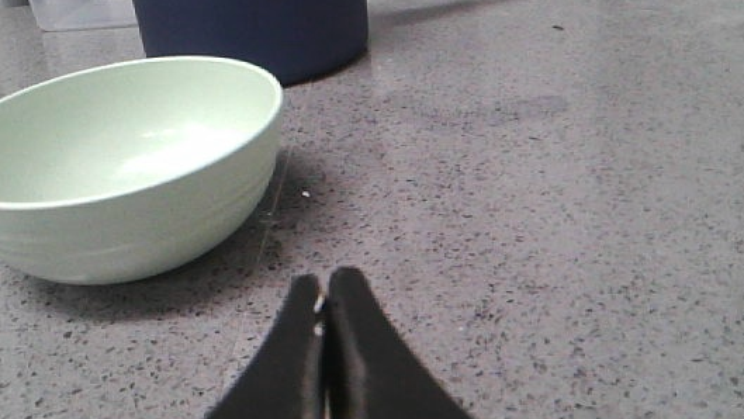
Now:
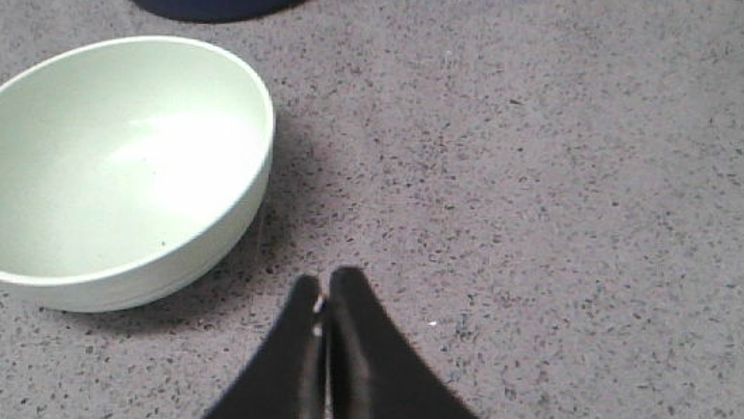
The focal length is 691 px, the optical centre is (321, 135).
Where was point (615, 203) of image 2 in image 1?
[647, 209]
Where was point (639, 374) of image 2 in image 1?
[690, 349]
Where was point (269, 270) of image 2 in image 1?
[271, 267]
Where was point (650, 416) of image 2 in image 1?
[709, 386]
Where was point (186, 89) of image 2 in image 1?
[201, 113]
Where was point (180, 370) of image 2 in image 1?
[164, 350]
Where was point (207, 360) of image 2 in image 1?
[195, 341]
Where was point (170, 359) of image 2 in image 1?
[155, 340]
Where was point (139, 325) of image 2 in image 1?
[126, 313]
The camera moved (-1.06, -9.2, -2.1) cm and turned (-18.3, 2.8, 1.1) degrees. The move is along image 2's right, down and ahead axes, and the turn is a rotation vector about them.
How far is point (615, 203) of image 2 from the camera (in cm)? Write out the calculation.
Same point in image 1: (647, 209)
Lens distortion: small
Without the rotation = (647, 209) rotated by (18.3, -2.8, -1.1) degrees = (611, -19)
Disparity in y = -19 - 203 = -222 px
Pixels from centre = -19 - 135 = -154 px
Depth = (focal length * move down - pixels from centre * move ahead) / disparity = (691 * (-9.2) - (-154) * (-2.1)) / (-222) = (-6357.2 - 323.4) / (-222) = -6680.6 / (-222) = 30.1 cm
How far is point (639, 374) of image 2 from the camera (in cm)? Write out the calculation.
Same point in image 1: (690, 349)
Lens distortion: small
Without the rotation = (690, 349) rotated by (18.3, -2.8, -1.1) degrees = (635, 113)
Disparity in y = 113 - 374 = -261 px
Pixels from centre = 113 - 135 = -22 px
Depth = (focal length * move down - pixels from centre * move ahead) / disparity = (691 * (-9.2) - (-22) * (-2.1)) / (-261) = (-6357.2 - 46.2) / (-261) = -6403.4 / (-261) = 24.5 cm
